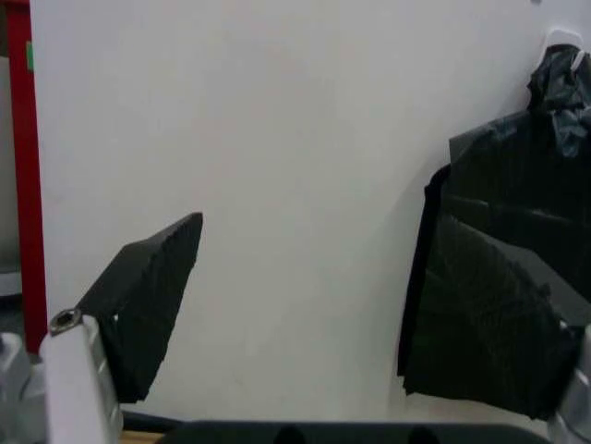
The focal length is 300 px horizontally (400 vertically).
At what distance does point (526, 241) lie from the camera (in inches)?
17.54

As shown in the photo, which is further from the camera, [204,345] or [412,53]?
[204,345]

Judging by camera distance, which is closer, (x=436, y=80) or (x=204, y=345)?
(x=436, y=80)

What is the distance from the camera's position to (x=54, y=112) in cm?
46.3

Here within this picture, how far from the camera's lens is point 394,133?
0.459 m

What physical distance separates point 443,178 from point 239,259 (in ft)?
1.117

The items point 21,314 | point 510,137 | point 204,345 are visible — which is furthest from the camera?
point 21,314

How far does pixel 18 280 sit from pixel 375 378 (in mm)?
903

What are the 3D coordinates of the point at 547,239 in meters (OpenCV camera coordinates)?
(0.378, 0.017, 0.443)

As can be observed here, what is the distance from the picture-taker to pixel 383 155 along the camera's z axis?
0.466 metres

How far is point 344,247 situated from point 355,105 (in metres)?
0.169

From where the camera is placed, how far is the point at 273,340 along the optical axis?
1.749 ft

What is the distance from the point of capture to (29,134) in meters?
0.599

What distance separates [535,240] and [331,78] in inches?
14.00

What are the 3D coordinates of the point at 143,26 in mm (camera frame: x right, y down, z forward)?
(-220, -217, 436)

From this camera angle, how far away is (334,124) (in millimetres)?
458

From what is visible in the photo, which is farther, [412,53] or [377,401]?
[377,401]

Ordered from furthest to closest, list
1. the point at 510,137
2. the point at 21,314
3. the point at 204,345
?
the point at 21,314, the point at 204,345, the point at 510,137

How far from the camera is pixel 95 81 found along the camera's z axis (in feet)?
1.485

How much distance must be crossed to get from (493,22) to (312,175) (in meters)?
0.307

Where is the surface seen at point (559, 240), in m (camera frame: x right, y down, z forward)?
(0.395, 0.018, 0.442)

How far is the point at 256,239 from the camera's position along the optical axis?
496 mm

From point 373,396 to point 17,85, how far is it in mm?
828
